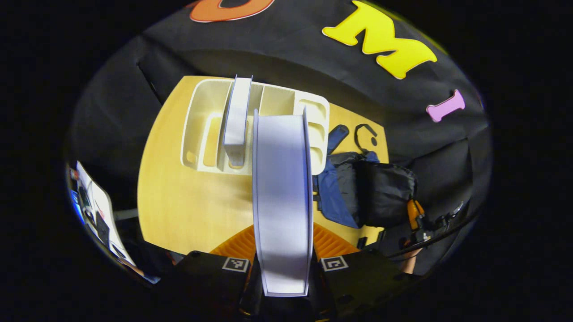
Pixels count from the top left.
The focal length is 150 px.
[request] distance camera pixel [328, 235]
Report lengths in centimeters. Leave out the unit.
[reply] 10.3
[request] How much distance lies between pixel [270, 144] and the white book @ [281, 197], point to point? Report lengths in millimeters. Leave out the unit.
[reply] 43
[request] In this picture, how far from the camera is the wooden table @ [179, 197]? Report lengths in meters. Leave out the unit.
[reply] 0.331
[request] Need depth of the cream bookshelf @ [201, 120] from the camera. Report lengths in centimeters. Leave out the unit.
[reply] 33.4
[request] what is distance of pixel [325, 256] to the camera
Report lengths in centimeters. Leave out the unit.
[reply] 7.4
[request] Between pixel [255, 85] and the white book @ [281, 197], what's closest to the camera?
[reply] white book @ [281, 197]
